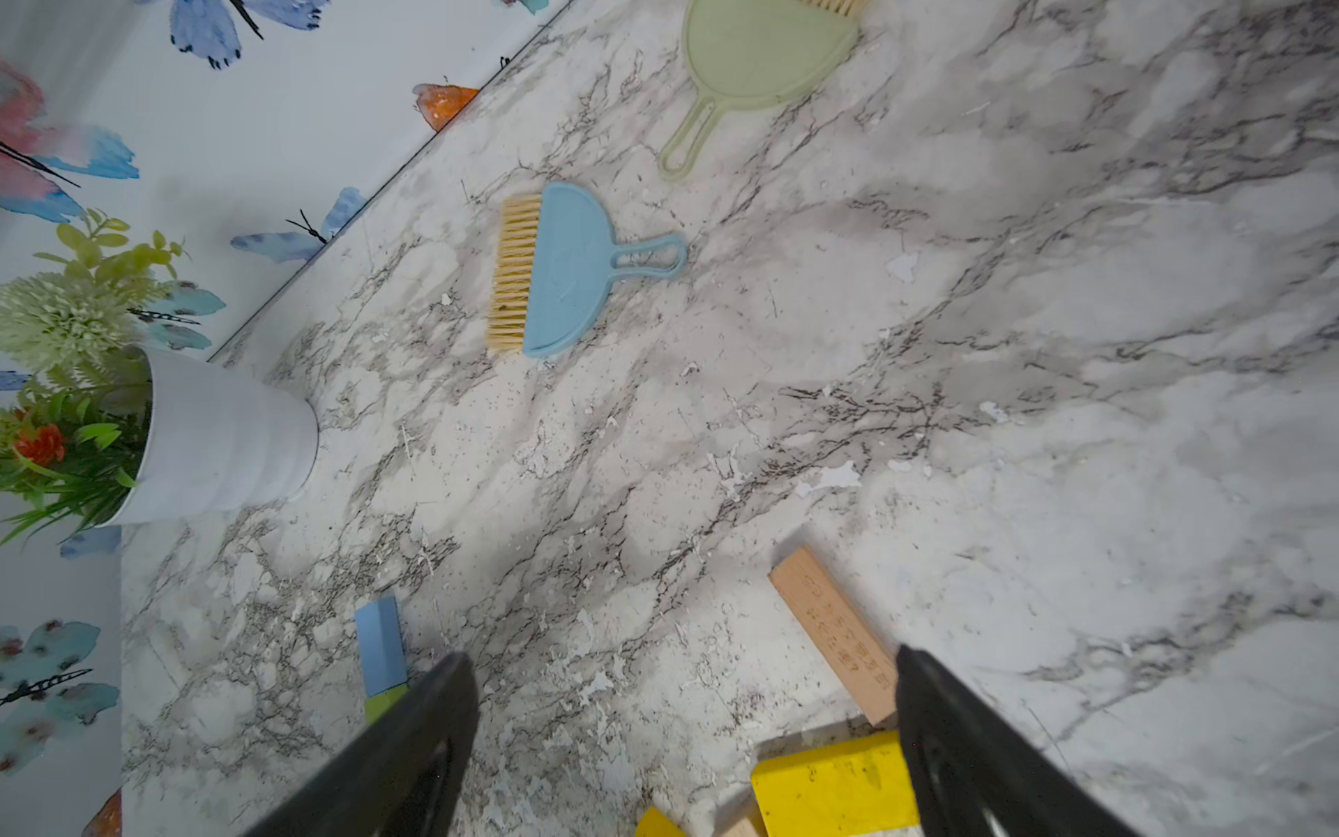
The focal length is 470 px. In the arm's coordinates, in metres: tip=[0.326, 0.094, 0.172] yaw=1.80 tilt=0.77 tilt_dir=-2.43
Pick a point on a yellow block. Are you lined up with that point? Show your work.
Yellow block: pixel (830, 792)
Spot straight below the gripper: (802, 585)
Error right in the picture ~ 0.008 m
Error up in the picture ~ -0.085 m
Picture right, in the arm's axes = (cos(yaw), sin(yaw)) = (cos(1.80), sin(1.80)) = (-0.227, 0.974)
Picture up, in the arm's axes = (-sin(yaw), cos(yaw)) = (-0.974, -0.227)
Move = error right * picture right + error up * picture up = 0.008 * (-0.227, 0.974) + (-0.085) * (-0.974, -0.227) = (0.081, 0.027) m
Goal = tip + move = (0.326, 0.094) + (0.081, 0.027) = (0.407, 0.121) m
Distance to move = sqrt(0.081**2 + 0.027**2) = 0.085 m
Lined up (within 0.02 m)? 0.085 >= 0.02, so no
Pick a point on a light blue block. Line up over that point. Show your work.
Light blue block: pixel (379, 620)
Spot straight below the gripper: (802, 585)
Error right in the picture ~ -0.310 m
Error up in the picture ~ -0.042 m
Picture right, in the arm's axes = (cos(yaw), sin(yaw)) = (cos(1.80), sin(1.80)) = (-0.227, 0.974)
Picture up, in the arm's axes = (-sin(yaw), cos(yaw)) = (-0.974, -0.227)
Move = error right * picture right + error up * picture up = -0.310 * (-0.227, 0.974) + (-0.042) * (-0.974, -0.227) = (0.111, -0.292) m
Goal = tip + move = (0.326, 0.094) + (0.111, -0.292) = (0.437, -0.198) m
Distance to move = sqrt(0.111**2 + (-0.292)**2) = 0.312 m
Lined up already (within 0.02 m)? 0.312 >= 0.02, so no
